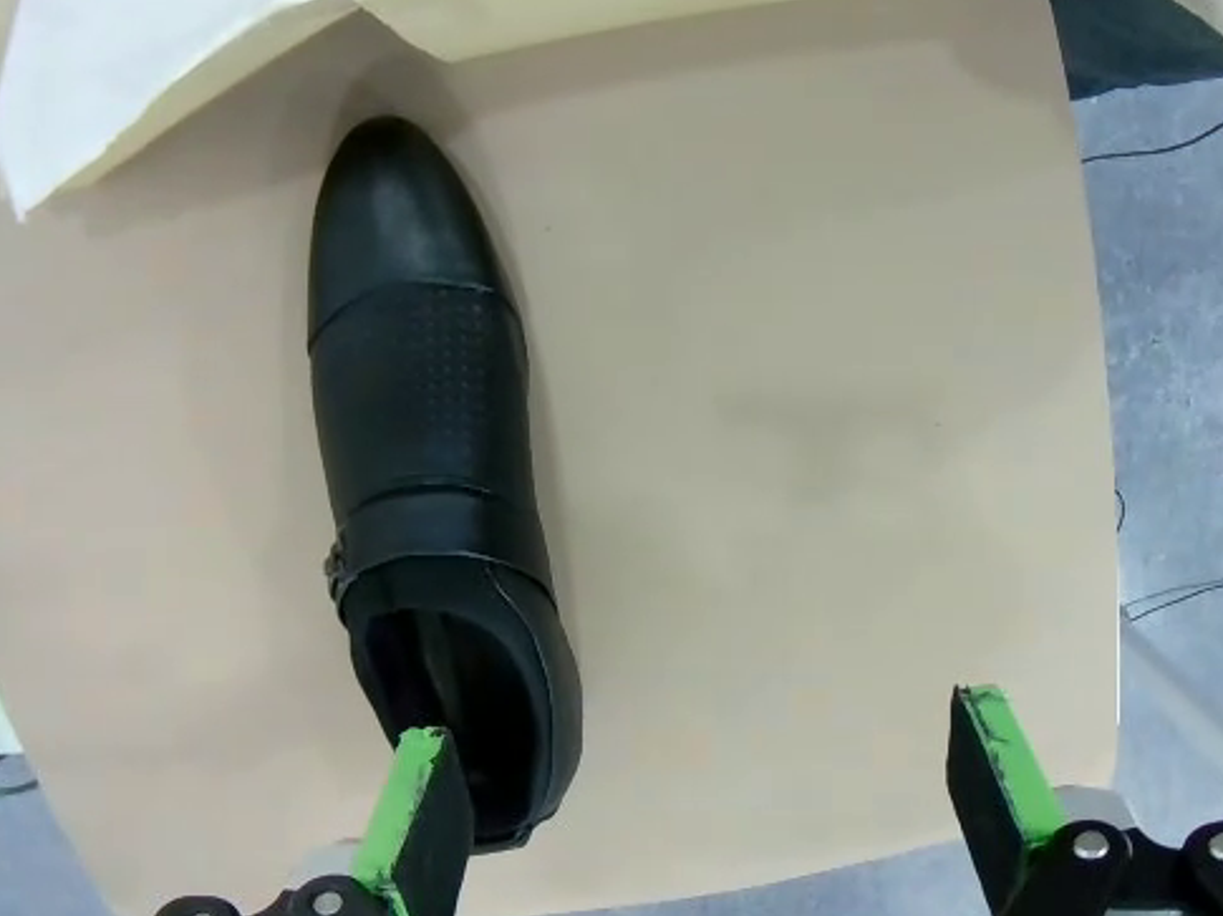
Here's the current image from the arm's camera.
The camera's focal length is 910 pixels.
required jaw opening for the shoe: 73 mm.
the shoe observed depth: 289 mm.
